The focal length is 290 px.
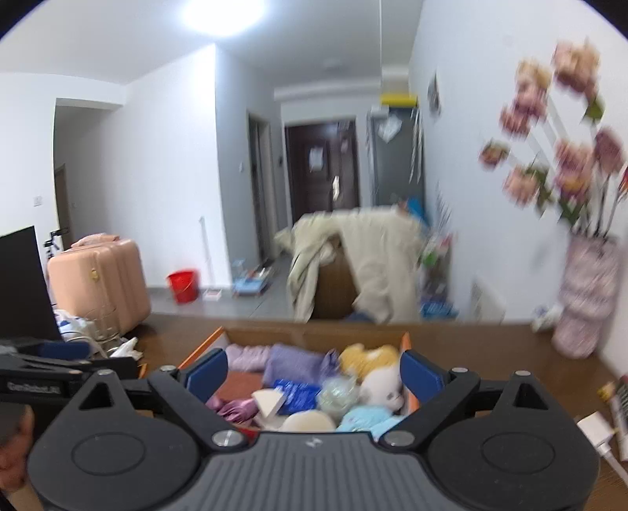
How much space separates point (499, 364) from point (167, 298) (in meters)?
3.199

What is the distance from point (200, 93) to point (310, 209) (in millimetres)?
2704

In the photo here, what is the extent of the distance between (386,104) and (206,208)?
2.159 metres

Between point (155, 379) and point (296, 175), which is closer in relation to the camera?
point (155, 379)

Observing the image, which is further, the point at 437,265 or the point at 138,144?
the point at 138,144

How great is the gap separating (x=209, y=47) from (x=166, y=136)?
107.8 cm

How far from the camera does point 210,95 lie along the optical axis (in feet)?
7.574

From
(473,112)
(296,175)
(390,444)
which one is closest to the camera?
(390,444)

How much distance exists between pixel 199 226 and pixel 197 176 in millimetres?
515

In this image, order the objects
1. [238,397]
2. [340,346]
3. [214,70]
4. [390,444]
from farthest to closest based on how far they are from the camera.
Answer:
1. [214,70]
2. [340,346]
3. [238,397]
4. [390,444]

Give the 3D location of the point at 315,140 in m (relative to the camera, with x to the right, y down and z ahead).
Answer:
(-0.008, -2.291, 4.295)

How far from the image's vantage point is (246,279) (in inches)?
118.15

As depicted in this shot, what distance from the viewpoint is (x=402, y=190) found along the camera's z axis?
2.779 m

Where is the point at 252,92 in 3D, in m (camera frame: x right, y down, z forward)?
(-0.820, -2.491, 3.163)

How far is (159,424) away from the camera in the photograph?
0.055 metres

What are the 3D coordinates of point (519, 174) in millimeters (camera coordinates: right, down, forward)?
(372, -201, 412)

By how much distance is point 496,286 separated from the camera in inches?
41.81

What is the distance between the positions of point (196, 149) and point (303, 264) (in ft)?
7.233

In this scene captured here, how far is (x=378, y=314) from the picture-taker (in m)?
1.076

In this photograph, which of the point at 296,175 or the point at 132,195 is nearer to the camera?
the point at 132,195

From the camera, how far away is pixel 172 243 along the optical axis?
9.550ft

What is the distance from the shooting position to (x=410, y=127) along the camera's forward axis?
2.495 meters

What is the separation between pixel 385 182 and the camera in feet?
9.167
